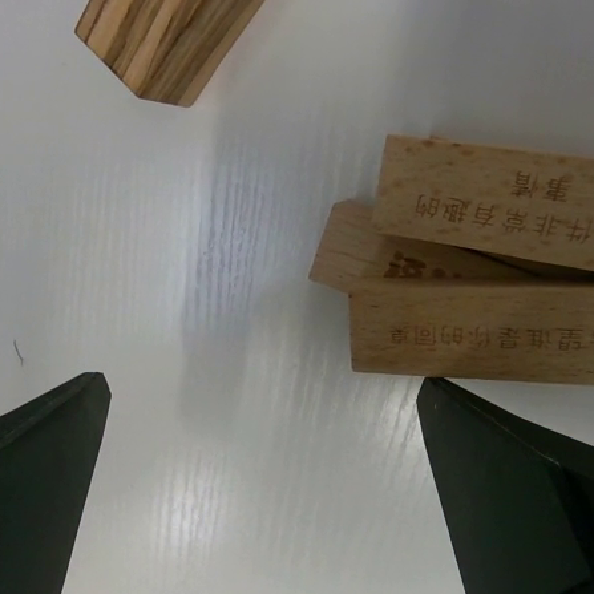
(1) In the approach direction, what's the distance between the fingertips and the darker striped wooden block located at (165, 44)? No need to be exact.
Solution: 7 cm
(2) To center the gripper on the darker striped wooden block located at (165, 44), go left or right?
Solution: left
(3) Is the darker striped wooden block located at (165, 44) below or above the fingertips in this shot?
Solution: above
